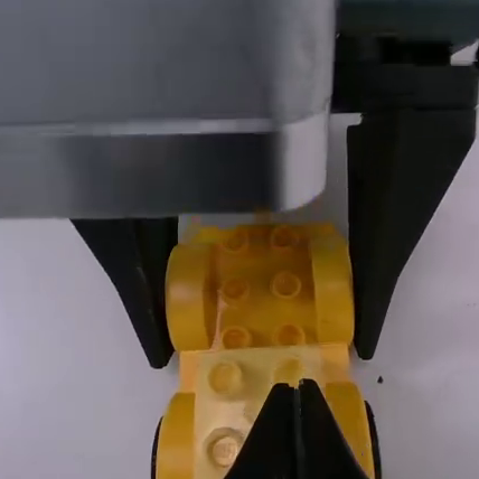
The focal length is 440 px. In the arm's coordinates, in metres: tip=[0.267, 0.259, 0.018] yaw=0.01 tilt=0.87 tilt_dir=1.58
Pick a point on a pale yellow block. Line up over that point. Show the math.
Pale yellow block: at (257, 387)
Spot straight below the gripper: (294, 419)
Error right in the picture ~ -0.010 m
Error up in the picture ~ 0.007 m
Picture right, in the arm's axes = (cos(yaw), sin(yaw)) = (cos(0.01), sin(0.01)) = (1.000, 0.010)
Picture up, in the arm's axes = (-sin(yaw), cos(yaw)) = (-0.010, 1.000)
Move = error right * picture right + error up * picture up = -0.010 * (1.000, 0.010) + 0.007 * (-0.010, 1.000) = (-0.010, 0.007) m
Goal = tip + move = (0.267, 0.259) + (-0.010, 0.007) = (0.257, 0.266) m
Distance to move = sqrt((-0.010)**2 + 0.007**2) = 0.012 m
Lined up to begin with (within 0.02 m)? 0.012 < 0.02, so yes
